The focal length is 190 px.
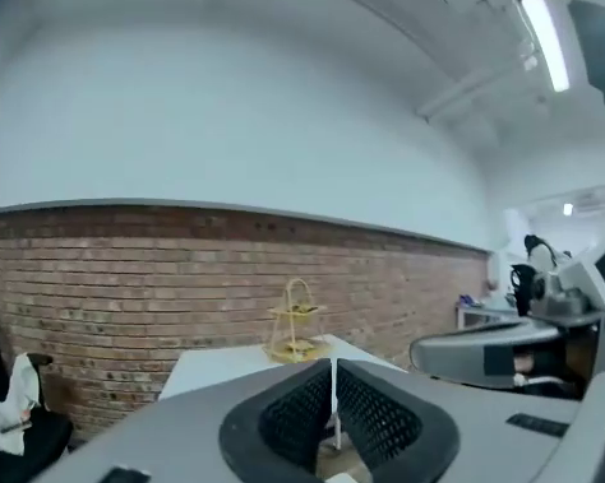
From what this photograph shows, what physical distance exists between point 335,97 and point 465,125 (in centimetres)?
202.3

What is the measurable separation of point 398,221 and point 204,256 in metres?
1.187

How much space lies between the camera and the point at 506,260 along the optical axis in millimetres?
1925

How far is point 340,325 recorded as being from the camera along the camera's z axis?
1.074 meters

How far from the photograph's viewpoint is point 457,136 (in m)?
1.943

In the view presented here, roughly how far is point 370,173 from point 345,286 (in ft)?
2.452

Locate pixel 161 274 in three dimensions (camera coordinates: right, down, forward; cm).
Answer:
(-66.4, 13.7, 81.4)

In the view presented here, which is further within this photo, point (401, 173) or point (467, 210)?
point (467, 210)

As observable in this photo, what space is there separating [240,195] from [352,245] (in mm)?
723

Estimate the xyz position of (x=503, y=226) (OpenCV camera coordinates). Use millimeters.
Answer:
(2762, -314, 1869)

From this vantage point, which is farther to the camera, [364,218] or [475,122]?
[475,122]

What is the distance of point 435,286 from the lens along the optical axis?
4.814 ft

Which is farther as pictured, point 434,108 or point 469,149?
point 469,149

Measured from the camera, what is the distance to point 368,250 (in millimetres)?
1242

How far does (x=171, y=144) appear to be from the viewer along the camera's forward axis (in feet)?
2.624

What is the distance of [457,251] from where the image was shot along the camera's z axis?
169.5 centimetres

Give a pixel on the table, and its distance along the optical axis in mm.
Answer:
(226, 371), 609 mm

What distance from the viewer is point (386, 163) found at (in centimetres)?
126.6
